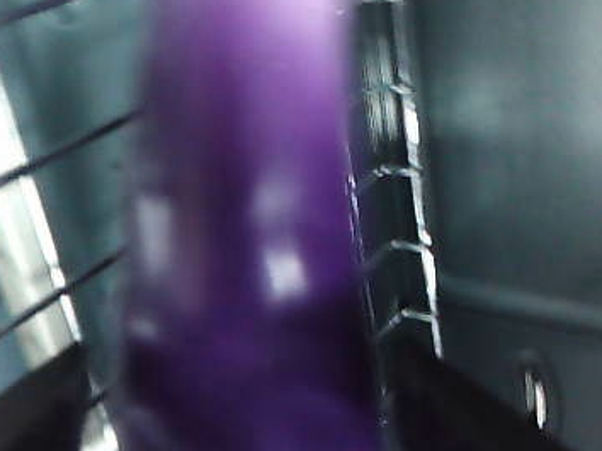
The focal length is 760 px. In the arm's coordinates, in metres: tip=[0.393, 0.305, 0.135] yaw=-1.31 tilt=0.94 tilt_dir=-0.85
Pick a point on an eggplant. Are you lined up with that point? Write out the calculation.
Eggplant: at (252, 286)
Where the gripper would land if lowered vertically: (245, 364)
Gap right in the image ≈ -0.010 m
Gap up in the image ≈ 0.014 m
Image right, in the arm's axes = (cos(yaw), sin(yaw)) = (cos(-1.31), sin(-1.31)) = (0.258, -0.966)
Image up, in the arm's axes = (-sin(yaw), cos(yaw)) = (0.966, 0.258)
Move = gap right × image right + gap up × image up = -0.010 × (0.258, -0.966) + 0.014 × (0.966, 0.258) = (0.011, 0.013) m
Goal = tip + move = (0.393, 0.305) + (0.011, 0.013) = (0.404, 0.318) m
Length of the move = √(0.011² + 0.013²) = 0.017 m
Lined up (within 0.02 m)? 0.017 < 0.02, so yes
